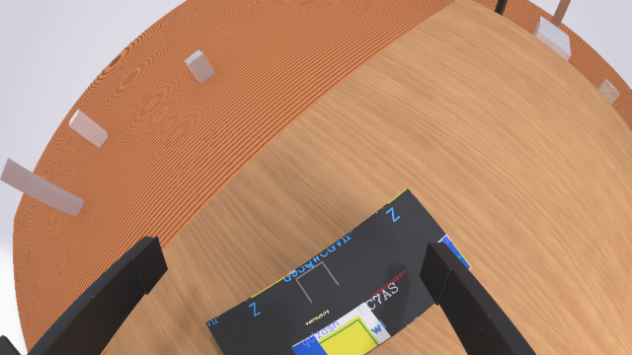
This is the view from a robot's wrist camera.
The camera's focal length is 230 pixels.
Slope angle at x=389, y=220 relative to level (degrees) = 0°
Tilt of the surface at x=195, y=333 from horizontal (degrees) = 0°
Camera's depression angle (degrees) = 65°
